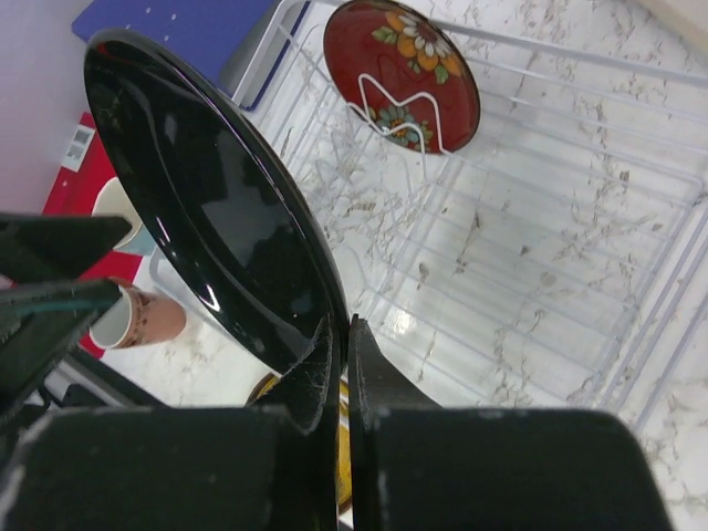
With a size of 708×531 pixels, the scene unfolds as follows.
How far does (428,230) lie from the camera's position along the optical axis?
0.428 m

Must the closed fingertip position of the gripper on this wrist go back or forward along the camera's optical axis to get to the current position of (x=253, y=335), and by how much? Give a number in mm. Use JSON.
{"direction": "forward", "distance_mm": 61}

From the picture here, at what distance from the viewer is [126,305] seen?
459 mm

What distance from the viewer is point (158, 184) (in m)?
0.194

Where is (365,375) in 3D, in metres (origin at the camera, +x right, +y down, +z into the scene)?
(0.003, 0.023, 0.093)

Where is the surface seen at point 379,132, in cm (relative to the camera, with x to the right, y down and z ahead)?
(3.0, -14.1, 45.4)

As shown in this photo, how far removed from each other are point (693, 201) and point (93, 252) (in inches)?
17.65

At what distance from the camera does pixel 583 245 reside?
370 mm

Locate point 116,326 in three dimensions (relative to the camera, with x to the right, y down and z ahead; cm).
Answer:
(-25.5, 6.5, 46.5)

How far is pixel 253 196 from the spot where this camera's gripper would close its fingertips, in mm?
62

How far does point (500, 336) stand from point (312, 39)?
414 mm

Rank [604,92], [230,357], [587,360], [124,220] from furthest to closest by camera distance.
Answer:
[230,357] → [604,92] → [587,360] → [124,220]

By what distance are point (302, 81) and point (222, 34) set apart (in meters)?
0.103

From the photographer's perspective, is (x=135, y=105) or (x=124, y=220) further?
(x=124, y=220)

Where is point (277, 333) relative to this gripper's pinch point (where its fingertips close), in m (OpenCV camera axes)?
(-0.033, 0.011, 0.054)

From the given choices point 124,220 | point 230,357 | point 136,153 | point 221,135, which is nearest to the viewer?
point 221,135

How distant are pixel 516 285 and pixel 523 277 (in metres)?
0.010

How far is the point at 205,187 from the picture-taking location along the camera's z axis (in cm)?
18.2

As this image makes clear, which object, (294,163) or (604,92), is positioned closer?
(604,92)

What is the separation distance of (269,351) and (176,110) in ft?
0.369

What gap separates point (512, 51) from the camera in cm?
42.5

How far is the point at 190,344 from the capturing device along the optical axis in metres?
0.523

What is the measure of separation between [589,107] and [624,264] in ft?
0.480

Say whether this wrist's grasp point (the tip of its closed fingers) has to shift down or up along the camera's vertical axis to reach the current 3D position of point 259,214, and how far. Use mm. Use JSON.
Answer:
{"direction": "up", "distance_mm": 41}

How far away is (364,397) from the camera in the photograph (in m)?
0.080

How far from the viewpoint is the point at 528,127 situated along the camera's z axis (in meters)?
0.406
